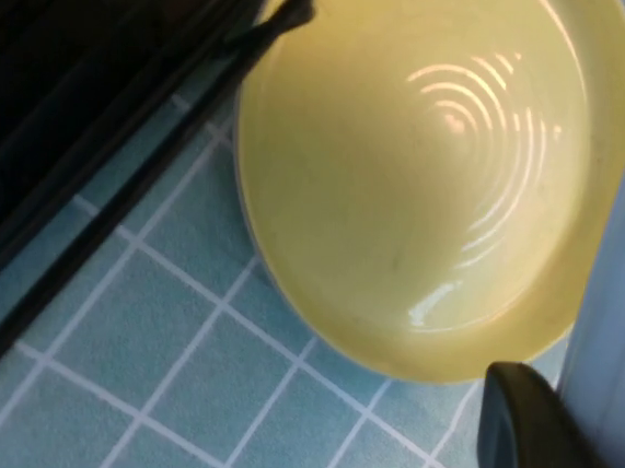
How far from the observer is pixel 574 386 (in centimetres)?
10.1

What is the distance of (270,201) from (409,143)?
6.5 cm

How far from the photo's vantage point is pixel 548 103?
30.2 centimetres

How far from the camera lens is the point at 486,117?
28.8cm

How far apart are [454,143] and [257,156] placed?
8.9cm

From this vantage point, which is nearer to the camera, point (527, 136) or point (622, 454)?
point (622, 454)

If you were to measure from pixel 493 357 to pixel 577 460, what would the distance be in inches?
8.20

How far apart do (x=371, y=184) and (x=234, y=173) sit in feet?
0.182

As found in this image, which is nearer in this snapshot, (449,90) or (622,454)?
(622,454)

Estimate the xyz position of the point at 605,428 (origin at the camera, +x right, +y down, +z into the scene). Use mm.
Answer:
(42, 28, 97)

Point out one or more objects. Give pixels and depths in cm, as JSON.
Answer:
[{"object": "yellow plate", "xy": [425, 162], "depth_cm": 27.6}]

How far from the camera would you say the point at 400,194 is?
0.271m

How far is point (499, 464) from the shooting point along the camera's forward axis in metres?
0.102

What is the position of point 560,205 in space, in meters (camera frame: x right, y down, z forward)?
(0.114, -0.013, 0.309)

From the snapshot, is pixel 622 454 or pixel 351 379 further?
pixel 351 379

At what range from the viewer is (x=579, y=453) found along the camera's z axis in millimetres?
84

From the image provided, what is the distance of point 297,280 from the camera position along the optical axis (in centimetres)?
25.1

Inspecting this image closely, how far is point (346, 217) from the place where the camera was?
10.29 inches
